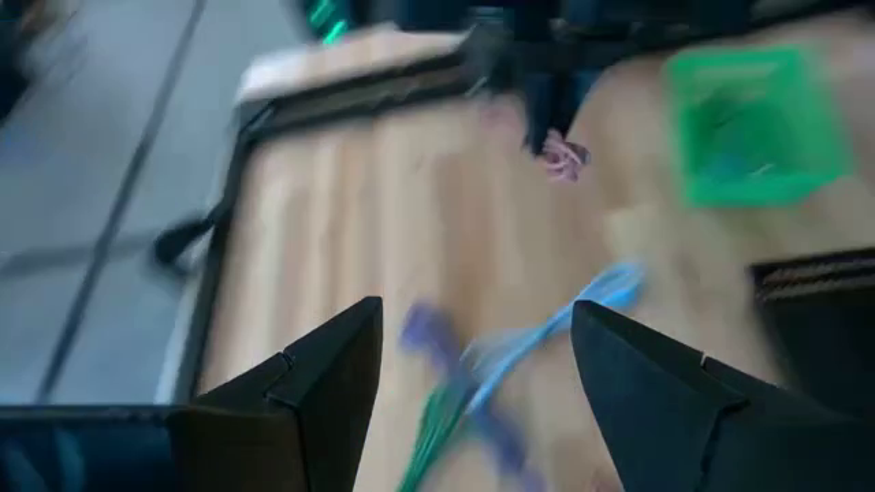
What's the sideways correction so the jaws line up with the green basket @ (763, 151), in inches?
11.6 in right

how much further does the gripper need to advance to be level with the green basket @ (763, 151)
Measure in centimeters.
32.7 cm

